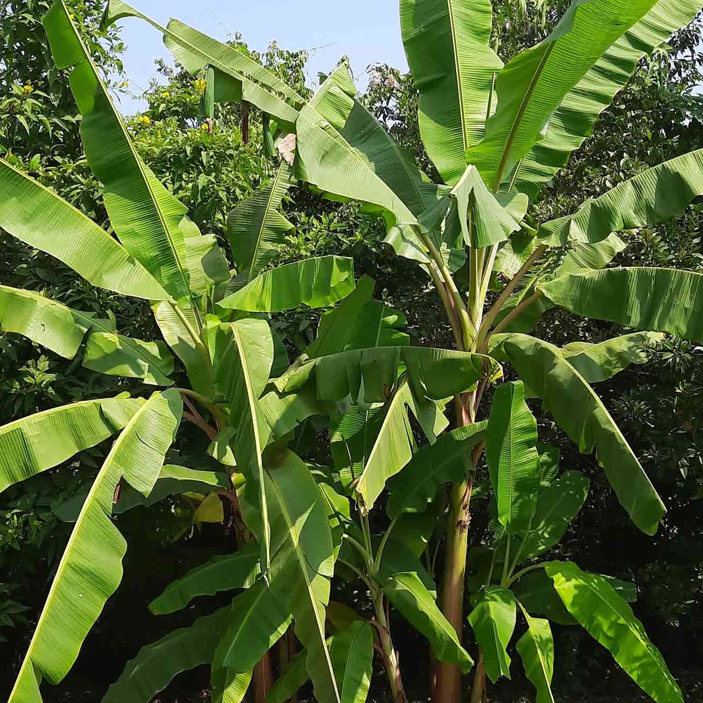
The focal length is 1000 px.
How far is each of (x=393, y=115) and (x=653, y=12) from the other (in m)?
3.72

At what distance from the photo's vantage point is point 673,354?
6.37m

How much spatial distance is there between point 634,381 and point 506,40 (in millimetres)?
2906

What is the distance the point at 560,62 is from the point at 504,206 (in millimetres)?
838

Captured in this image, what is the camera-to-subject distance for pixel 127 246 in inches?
210

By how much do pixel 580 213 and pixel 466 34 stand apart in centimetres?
126

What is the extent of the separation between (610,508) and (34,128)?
5224mm

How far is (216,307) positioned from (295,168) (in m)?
1.16

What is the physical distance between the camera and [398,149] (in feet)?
19.6

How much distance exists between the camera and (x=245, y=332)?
5.19m

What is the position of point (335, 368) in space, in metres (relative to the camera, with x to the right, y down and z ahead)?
(-0.08, 0.09, 5.27)

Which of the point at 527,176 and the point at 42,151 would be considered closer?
the point at 527,176

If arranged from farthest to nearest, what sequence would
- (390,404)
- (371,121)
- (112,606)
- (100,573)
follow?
(112,606)
(371,121)
(390,404)
(100,573)

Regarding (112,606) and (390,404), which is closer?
(390,404)

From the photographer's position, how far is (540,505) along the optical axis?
6286mm

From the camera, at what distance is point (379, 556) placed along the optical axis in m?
6.00

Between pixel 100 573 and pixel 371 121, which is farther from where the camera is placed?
pixel 371 121

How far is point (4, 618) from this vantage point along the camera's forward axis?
250 inches

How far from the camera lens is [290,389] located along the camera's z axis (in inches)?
211

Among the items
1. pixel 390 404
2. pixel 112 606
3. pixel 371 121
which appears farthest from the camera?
pixel 112 606

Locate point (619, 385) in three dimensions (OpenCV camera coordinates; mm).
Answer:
(1986, 255, 7439)

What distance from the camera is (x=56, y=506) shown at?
6.20 metres

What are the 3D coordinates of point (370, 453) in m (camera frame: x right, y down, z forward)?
(0.10, 0.54, 5.25)
